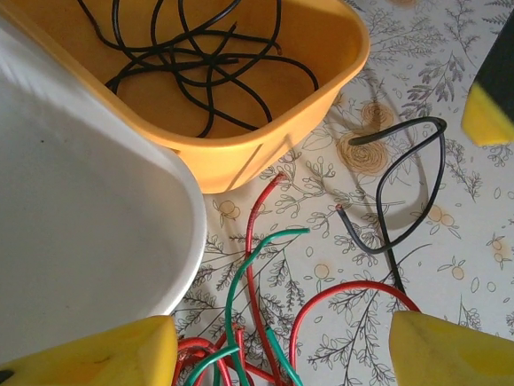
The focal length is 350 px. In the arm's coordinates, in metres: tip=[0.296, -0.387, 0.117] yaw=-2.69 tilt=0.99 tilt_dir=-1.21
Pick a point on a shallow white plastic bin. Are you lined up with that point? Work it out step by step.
Shallow white plastic bin: at (97, 210)
Where the gripper would land if lowered straight down: (256, 365)
Offset right in the image ≈ -0.094 m
Offset up in the image ≈ 0.080 m
Image right, in the arm's axes = (cos(yaw), sin(yaw)) = (cos(-2.69), sin(-2.69)) = (-0.900, -0.436)
Image up, in the arm's axes = (-sin(yaw), cos(yaw)) = (0.436, -0.900)
Move = offset right * image right + offset up * image up = -0.094 * (-0.900, -0.436) + 0.080 * (0.436, -0.900) = (0.119, -0.031) m
Goal = tip + move = (0.296, -0.387) + (0.119, -0.031) = (0.415, -0.418) m
Distance to move = sqrt(0.119^2 + (-0.031)^2) = 0.123 m
Lined up (within 0.02 m)? 0.123 >= 0.02, so no
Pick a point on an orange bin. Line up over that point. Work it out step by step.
Orange bin: at (323, 35)
Where the gripper would land if lowered straight down: (256, 365)
Offset right in the image ≈ 0.038 m
Offset up in the image ≈ 0.207 m
Image right, in the arm's axes = (cos(yaw), sin(yaw)) = (cos(-2.69), sin(-2.69)) = (-0.900, -0.436)
Image up, in the arm's axes = (-sin(yaw), cos(yaw)) = (0.436, -0.900)
Move = offset right * image right + offset up * image up = 0.038 * (-0.900, -0.436) + 0.207 * (0.436, -0.900) = (0.056, -0.203) m
Goal = tip + move = (0.296, -0.387) + (0.056, -0.203) = (0.352, -0.590) m
Distance to move = sqrt(0.056^2 + (-0.203)^2) = 0.211 m
Lined up already (within 0.02 m)? 0.211 >= 0.02, so no
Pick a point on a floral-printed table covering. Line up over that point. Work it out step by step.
Floral-printed table covering: at (479, 268)
Where the gripper would land if lowered straight down: (256, 365)
Offset right in the image ≈ 0.144 m
Offset up in the image ≈ 0.058 m
Image right, in the arm's axes = (cos(yaw), sin(yaw)) = (cos(-2.69), sin(-2.69)) = (-0.900, -0.436)
Image up, in the arm's axes = (-sin(yaw), cos(yaw)) = (0.436, -0.900)
Move = offset right * image right + offset up * image up = 0.144 * (-0.900, -0.436) + 0.058 * (0.436, -0.900) = (-0.104, -0.115) m
Goal = tip + move = (0.296, -0.387) + (-0.104, -0.115) = (0.192, -0.502) m
Distance to move = sqrt((-0.104)^2 + (-0.115)^2) = 0.155 m
Lined up already (within 0.02 m)? 0.155 >= 0.02, so no
